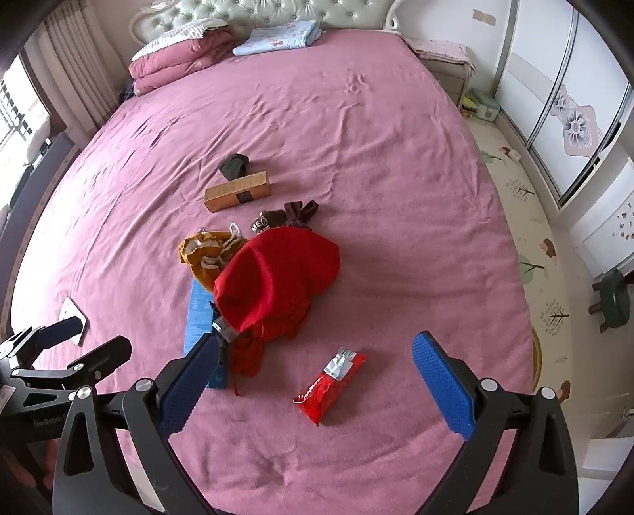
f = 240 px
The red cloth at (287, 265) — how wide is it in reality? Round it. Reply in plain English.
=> roughly 0.09 meters
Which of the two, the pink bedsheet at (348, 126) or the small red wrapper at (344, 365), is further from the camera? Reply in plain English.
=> Probably the pink bedsheet.
